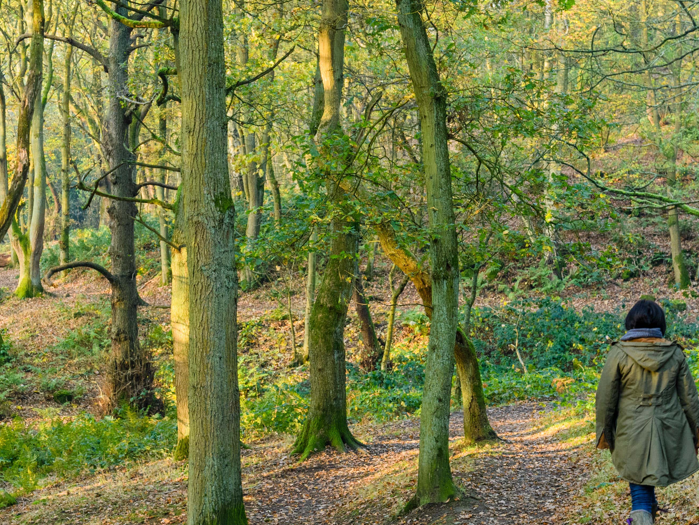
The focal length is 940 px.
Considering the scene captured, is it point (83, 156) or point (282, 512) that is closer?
point (282, 512)

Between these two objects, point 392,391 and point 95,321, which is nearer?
point 392,391

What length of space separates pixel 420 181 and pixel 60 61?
2393 cm

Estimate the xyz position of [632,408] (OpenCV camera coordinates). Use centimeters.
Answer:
(185, 96, 665)

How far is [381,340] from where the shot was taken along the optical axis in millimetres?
22881

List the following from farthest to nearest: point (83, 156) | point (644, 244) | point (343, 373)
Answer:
point (83, 156), point (644, 244), point (343, 373)

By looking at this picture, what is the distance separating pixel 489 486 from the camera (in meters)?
10.5

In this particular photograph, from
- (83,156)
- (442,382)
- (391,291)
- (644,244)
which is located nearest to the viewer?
(442,382)

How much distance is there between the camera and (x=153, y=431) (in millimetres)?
15678

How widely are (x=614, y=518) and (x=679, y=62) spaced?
1459 centimetres

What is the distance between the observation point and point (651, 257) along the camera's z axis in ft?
92.0

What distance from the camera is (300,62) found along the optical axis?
23.1 meters

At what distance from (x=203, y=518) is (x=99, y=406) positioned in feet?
32.1

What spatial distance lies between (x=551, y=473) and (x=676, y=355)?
468 centimetres

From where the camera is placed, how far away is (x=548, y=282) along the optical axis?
77.6 ft

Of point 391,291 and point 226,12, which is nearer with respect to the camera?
point 226,12

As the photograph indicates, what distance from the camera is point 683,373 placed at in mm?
6668

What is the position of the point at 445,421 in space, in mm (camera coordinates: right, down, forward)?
(912, 1558, 9556)

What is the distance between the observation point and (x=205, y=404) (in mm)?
8089

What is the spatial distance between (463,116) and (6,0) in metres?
20.7

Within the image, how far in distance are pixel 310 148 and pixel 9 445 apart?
8.19 metres

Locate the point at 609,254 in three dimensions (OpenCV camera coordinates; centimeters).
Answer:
(269, -9, 1042)

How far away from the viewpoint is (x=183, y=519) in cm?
1020
